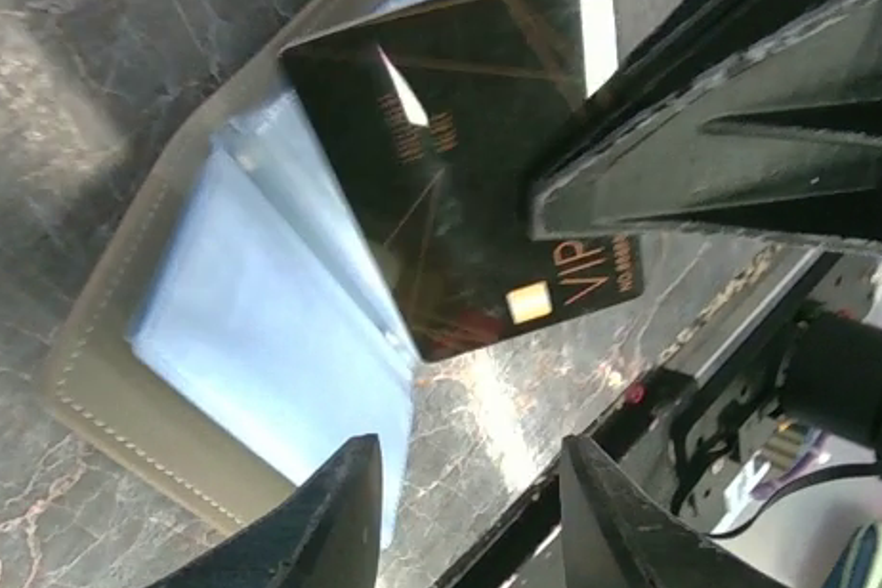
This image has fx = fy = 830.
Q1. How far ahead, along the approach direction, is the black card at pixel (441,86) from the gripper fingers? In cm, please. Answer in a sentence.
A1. In the pointing direction, the distance still to close between the jaws and the black card at pixel (441,86) is 3.8 cm.

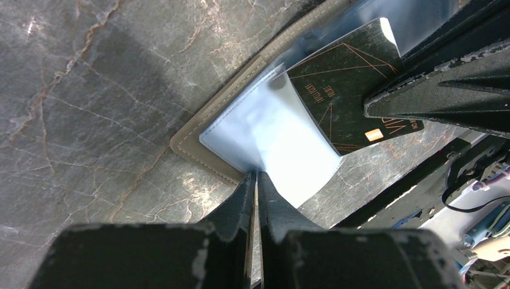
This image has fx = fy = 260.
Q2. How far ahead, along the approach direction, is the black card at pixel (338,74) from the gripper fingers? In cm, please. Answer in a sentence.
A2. In the pointing direction, the distance still to close between the jaws and the black card at pixel (338,74) is 2.0 cm.

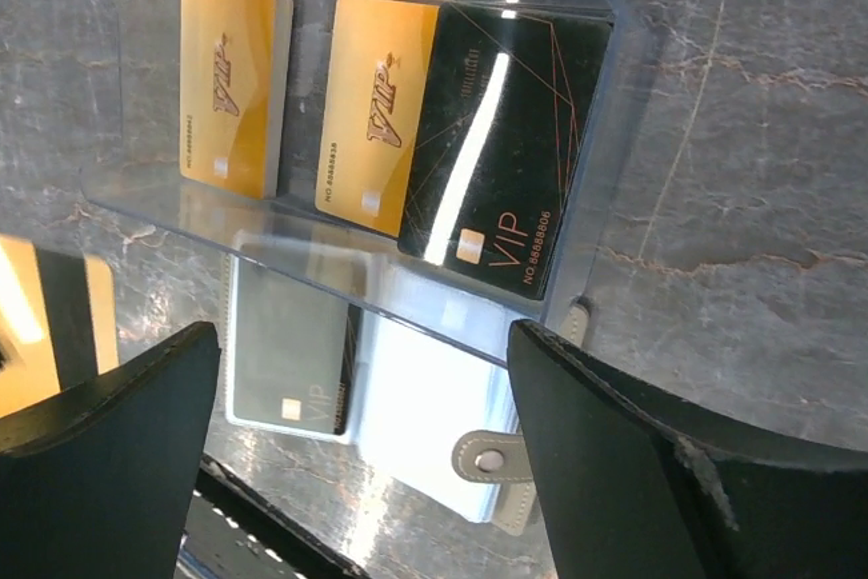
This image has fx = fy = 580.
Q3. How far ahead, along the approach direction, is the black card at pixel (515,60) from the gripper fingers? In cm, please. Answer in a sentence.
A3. In the pointing direction, the distance still to close between the jaws and the black card at pixel (515,60) is 8.5 cm.

